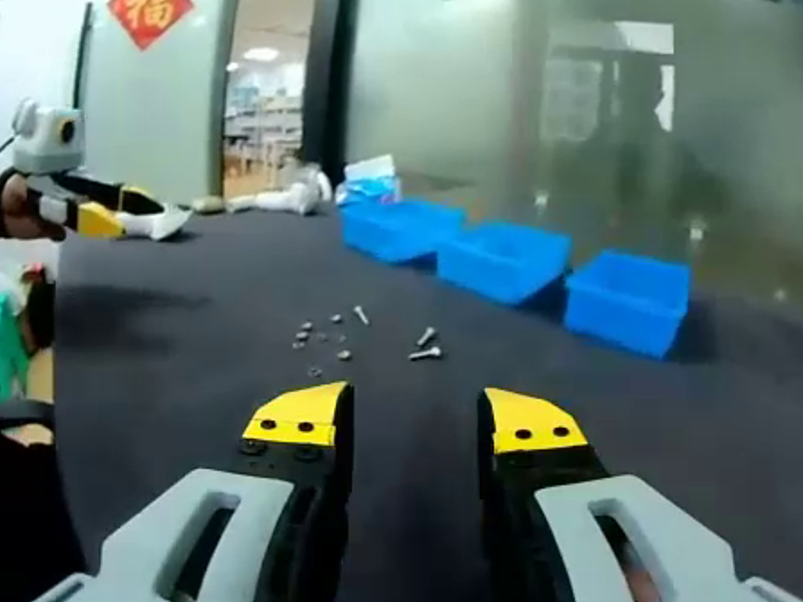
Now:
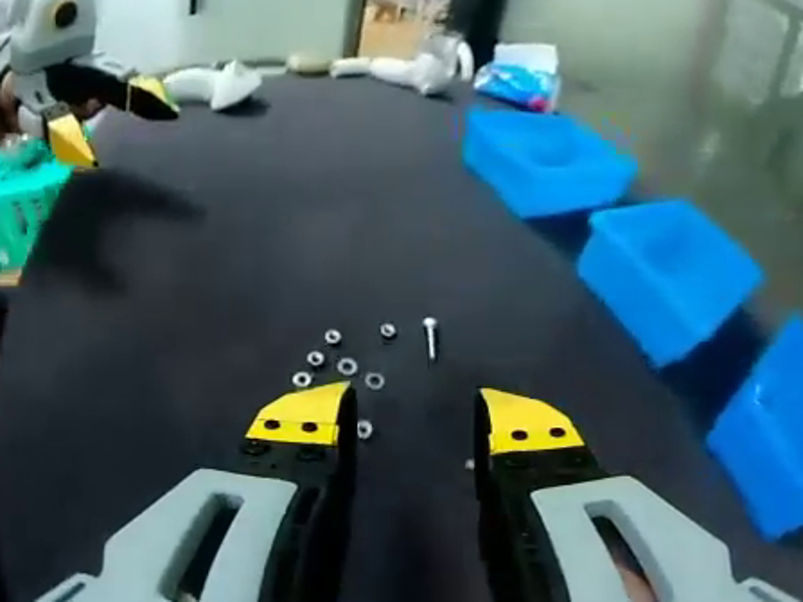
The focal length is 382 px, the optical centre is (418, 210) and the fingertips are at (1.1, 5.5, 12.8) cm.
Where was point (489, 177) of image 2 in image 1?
[366, 246]
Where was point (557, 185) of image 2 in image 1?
[416, 232]
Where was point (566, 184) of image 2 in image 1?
[422, 229]
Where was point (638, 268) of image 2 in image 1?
[486, 257]
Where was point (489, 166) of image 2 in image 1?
[365, 239]
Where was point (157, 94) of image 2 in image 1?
[145, 195]
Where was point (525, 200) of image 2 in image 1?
[395, 251]
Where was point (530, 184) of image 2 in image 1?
[397, 237]
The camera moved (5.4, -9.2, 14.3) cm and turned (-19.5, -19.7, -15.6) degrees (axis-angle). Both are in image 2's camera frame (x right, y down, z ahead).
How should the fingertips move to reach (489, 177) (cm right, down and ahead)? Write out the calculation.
Same point in image 1: (366, 246)
Lens distortion: small
Corrected for the turn = (366, 246) rotated by (19.5, 19.7, 15.6) degrees = (509, 116)
Disparity in y = 116 − 177 = -61 px
Pixels from centre = 116 − 210 = -94 px
Depth = (focal length × move down − pixels from centre × move ahead) / disparity = (382 × (-9.2) − (-94) × 14.3) / (-61) = (-3514.4 − (-1344.2)) / (-61) = -2170.2 / (-61) = 35.6 cm
Right of the camera ≈ 6.8 cm
Down from the camera ≈ -3.2 cm
From the fingertips = (right, down, depth) − fingertips = (6.8, -3.2, 35.6) − (1.1, 5.5, 12.8) = (5.7, -8.7, 22.8) cm
Between the fingers? no
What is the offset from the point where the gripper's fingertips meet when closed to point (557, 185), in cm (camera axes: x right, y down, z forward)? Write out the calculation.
Same point in image 1: (416, 232)
Lens distortion: small
Corrected for the turn = (416, 232) rotated by (19.5, 19.7, 15.6) degrees = (567, 115)
Disparity in y = 115 − 185 = -70 px
Pixels from centre = 115 − 210 = -95 px
Depth = (focal length × move down − pixels from centre × move ahead) / disparity = (382 × (-9.2) − (-95) × 14.3) / (-70) = (-3514.4 − (-1358.5)) / (-70) = -2155.9 / (-70) = 30.8 cm
Right of the camera ≈ 11.8 cm
Down from the camera ≈ -2.1 cm
From the fingertips = (right, down, depth) − fingertips = (11.8, -2.1, 30.8) − (1.1, 5.5, 12.8) = (10.7, -7.6, 18.0) cm
Between the fingers? no
